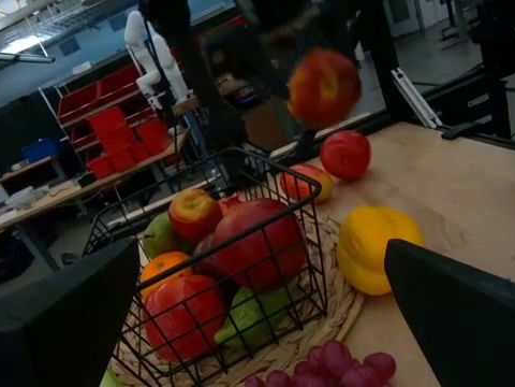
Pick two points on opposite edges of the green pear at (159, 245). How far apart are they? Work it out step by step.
Physical size ≈ 4.8 cm
Opposite edges: (147, 254), (176, 233)
Size in pixels = √((176 - 147)² + (254 - 233)²) = 36 px
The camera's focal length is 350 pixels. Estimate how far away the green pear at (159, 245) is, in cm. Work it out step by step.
Depth = focal length · physical size / size in pixels = 350 · 4.8 / 36 = 46.7 cm
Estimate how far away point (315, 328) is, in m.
0.312
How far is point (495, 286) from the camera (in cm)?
7.3
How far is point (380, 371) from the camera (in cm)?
22.9
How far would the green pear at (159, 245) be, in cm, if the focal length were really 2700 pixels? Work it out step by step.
Depth = focal length · physical size / size in pixels = 2700 · 4.8 / 36 = 360.0 cm
